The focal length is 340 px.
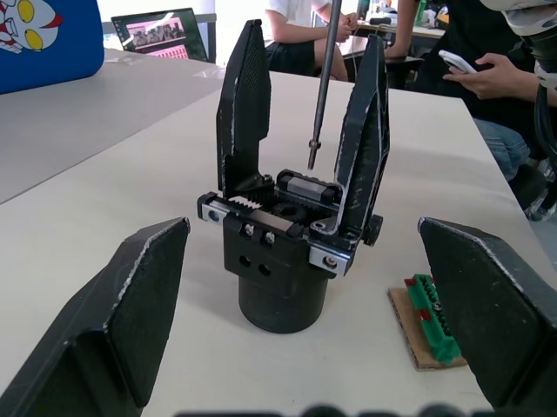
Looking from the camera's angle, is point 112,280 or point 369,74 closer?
point 112,280

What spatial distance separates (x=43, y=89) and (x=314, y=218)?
1.766 feet

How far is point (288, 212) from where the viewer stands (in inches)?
6.50

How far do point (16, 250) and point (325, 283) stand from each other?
0.20 m

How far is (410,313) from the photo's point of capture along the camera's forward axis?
0.613 ft

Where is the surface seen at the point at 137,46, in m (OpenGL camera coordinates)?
(-0.381, 0.428, -0.912)

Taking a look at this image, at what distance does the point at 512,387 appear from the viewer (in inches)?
2.54

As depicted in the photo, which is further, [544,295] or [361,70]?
[361,70]

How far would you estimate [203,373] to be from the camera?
0.514 ft

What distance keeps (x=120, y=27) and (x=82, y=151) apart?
682 mm

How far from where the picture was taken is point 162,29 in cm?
97.7

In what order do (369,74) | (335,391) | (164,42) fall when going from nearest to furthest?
1. (369,74)
2. (335,391)
3. (164,42)

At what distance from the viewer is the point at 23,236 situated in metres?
0.23

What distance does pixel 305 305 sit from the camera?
16.4 centimetres

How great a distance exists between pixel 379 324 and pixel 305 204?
0.259 ft

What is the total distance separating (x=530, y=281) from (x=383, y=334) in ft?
0.42

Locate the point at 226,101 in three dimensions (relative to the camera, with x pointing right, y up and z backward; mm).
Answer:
(-21, 42, -136)

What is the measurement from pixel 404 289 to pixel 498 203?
0.17m

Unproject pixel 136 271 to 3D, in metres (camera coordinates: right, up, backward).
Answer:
(-0.029, -0.013, -0.069)

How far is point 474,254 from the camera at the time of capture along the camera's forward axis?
75mm

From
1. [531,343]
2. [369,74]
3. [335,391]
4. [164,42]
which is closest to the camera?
[531,343]

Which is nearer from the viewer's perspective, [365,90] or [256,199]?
[365,90]

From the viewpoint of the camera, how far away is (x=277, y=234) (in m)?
0.13
